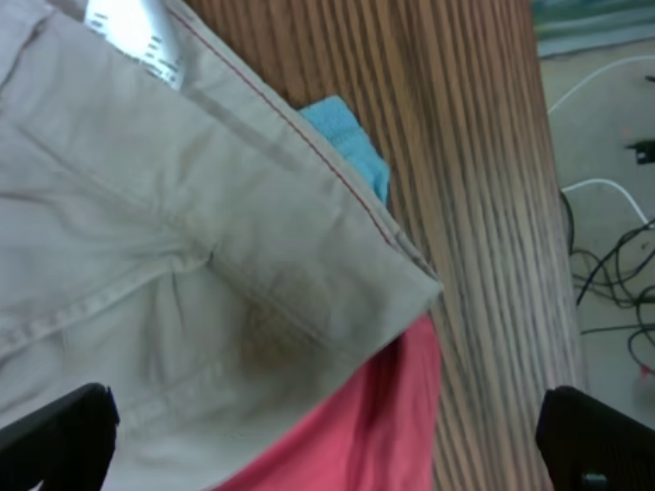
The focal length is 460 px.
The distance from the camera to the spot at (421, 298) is six inches.
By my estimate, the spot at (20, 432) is three inches from the camera.
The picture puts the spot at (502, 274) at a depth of seven inches.
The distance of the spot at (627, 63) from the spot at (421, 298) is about forty-two inches.
